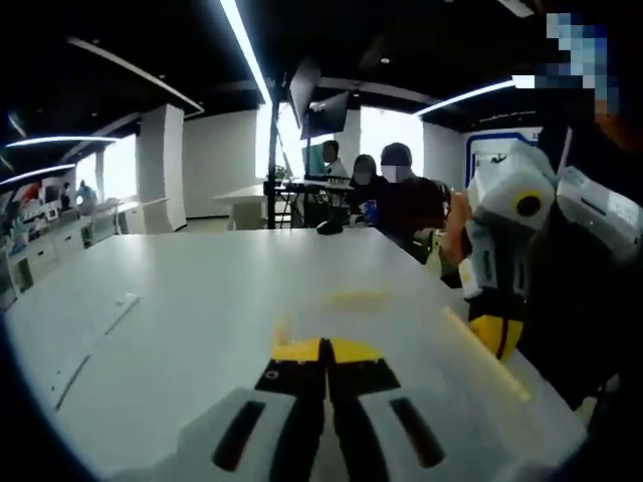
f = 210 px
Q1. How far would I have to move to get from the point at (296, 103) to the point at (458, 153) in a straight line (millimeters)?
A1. They're about 6280 millimeters apart.

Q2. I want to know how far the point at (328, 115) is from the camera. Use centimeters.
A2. 149.4 centimeters.

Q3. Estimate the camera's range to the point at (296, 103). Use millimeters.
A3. 730 millimeters.

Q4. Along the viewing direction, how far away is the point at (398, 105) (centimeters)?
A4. 427.9 centimeters or so.

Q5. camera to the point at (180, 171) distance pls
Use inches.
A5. It's 141.8 inches away.

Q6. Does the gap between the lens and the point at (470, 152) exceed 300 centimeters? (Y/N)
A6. Y

